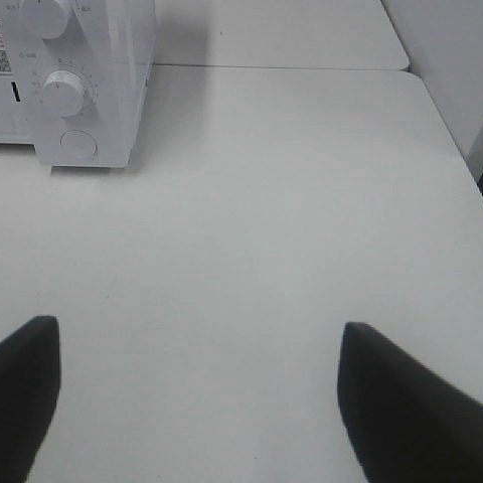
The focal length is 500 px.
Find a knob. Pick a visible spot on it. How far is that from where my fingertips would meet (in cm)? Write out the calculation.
Where the fingertips would meet: at (205, 354), depth ≈ 12.0 cm
Knob: at (46, 17), depth ≈ 39.6 cm
Ahead = object depth − fingertip depth = 39.6 − 12.0 = 27.6 cm
Right of the fingertips ≈ -12.3 cm
Down from the fingertips ≈ -19.2 cm
Straight-line distance = √(ahead² + right² + down²) = √(27.6² + (-12.3)² + (-19.2)²) = 35.8 cm
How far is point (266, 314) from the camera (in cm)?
41.8
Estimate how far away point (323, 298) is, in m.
0.431
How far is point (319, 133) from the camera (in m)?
0.597
